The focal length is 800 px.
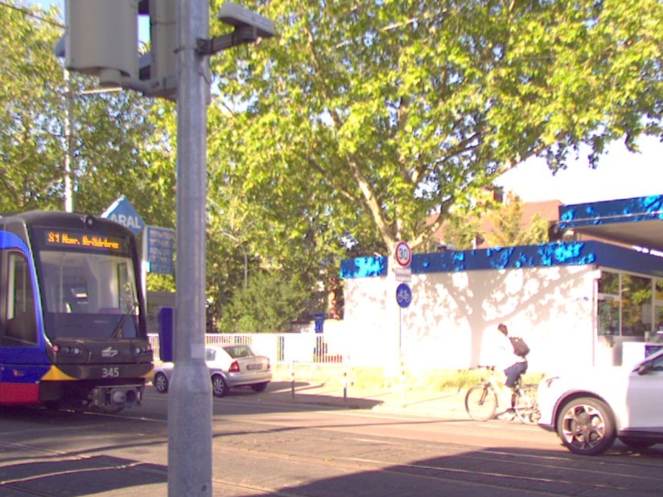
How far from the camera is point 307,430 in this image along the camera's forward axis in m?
11.8

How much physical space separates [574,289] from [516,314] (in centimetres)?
202

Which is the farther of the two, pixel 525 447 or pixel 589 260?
pixel 589 260

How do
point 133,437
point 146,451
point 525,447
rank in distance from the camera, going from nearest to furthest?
point 146,451 < point 525,447 < point 133,437

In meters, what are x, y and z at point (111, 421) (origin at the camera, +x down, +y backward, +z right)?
(2.77, -13.03, -3.64)

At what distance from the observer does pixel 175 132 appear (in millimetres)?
2810

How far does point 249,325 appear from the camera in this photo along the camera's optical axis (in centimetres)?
3458

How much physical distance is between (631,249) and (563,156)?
5.64 m

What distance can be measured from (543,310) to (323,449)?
16.4 m

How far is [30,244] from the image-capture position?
12.3 metres

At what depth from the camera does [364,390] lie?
21995 mm

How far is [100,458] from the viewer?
8853mm

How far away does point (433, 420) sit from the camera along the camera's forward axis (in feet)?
50.0

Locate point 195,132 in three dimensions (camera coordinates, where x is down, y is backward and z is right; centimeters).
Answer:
(-39, -286, -47)

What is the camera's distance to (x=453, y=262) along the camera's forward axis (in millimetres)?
26785

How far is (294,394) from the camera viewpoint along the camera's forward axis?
20753 millimetres

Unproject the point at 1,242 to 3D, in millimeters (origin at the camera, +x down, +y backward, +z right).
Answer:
(-81, -12793, -5246)

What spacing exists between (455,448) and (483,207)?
10909 millimetres

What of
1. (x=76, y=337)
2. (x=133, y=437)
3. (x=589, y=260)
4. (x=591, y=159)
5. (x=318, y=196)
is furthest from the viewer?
(x=318, y=196)

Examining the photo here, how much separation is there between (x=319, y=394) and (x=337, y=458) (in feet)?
41.5

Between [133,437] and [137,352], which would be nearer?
[133,437]

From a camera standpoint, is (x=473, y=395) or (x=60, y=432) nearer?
(x=60, y=432)

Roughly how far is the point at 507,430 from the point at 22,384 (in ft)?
25.8
